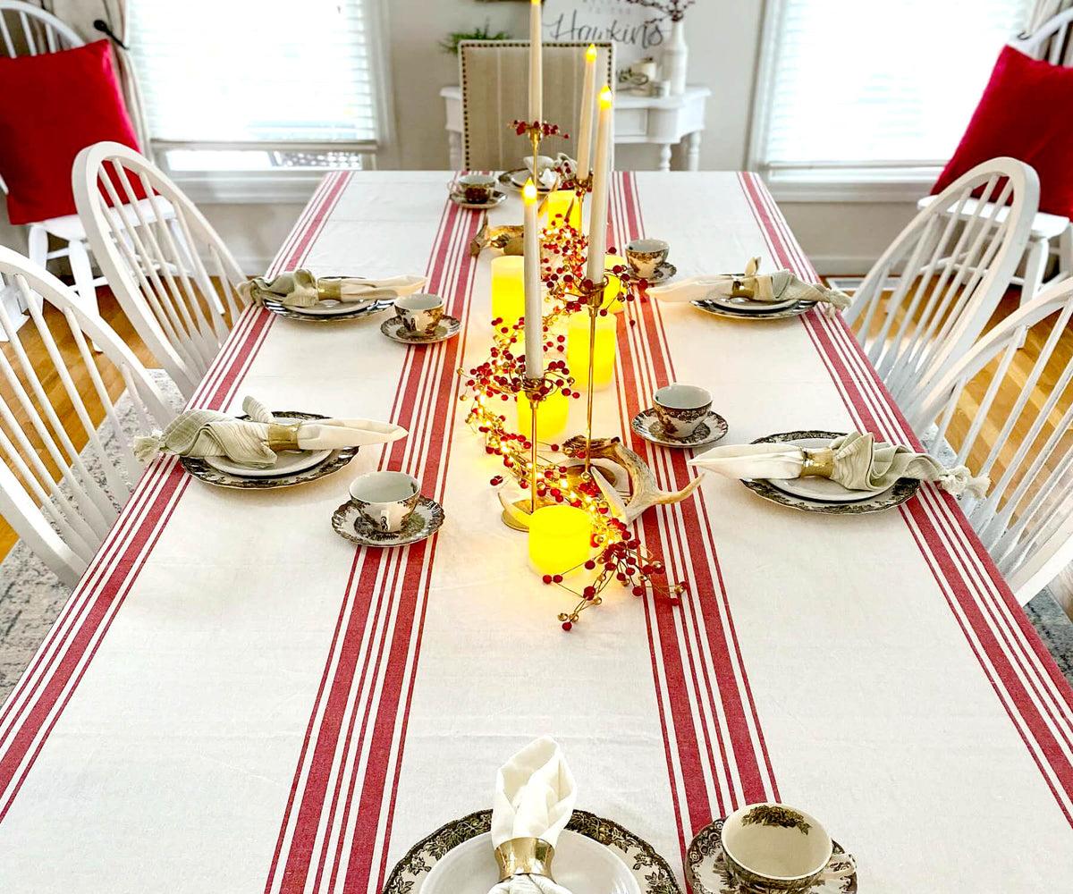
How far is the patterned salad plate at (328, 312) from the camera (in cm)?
163.8
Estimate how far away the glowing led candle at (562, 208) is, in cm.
190.3
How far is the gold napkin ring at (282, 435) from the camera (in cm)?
122.4
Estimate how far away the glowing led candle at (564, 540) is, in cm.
103.5
